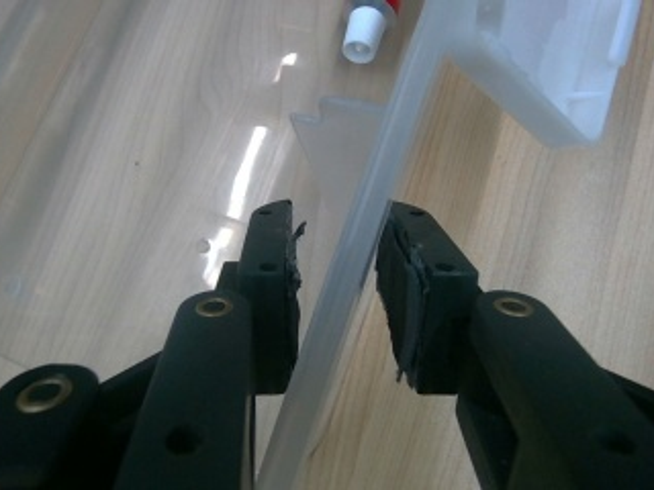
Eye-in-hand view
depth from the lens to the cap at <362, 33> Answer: The depth is 17.0cm.
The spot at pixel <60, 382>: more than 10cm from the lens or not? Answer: no
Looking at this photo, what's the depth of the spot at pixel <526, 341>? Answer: 6.8cm from the camera.
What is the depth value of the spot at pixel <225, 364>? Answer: Roughly 6.2cm from the viewpoint.
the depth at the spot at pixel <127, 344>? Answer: It's roughly 17.3cm from the lens.
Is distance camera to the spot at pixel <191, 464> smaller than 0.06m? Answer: yes
